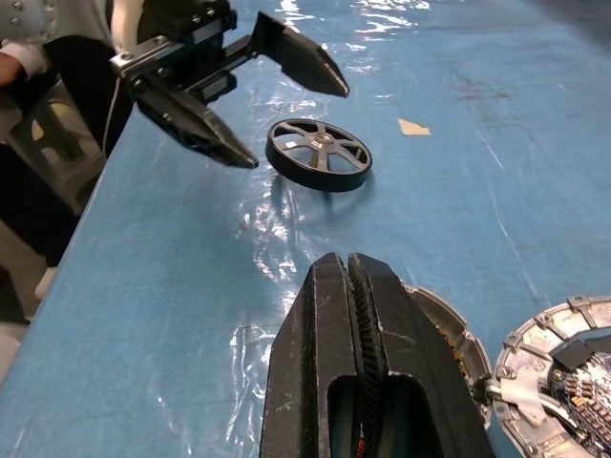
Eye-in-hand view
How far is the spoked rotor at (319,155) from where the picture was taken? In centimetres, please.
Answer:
27.0 cm
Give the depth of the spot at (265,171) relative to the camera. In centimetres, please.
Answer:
30.9 cm
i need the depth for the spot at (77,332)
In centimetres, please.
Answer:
21.8 cm
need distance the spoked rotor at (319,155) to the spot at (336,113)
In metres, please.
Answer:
0.122 m
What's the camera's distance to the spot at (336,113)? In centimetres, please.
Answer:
37.2 cm
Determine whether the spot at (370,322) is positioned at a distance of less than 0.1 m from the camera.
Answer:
yes
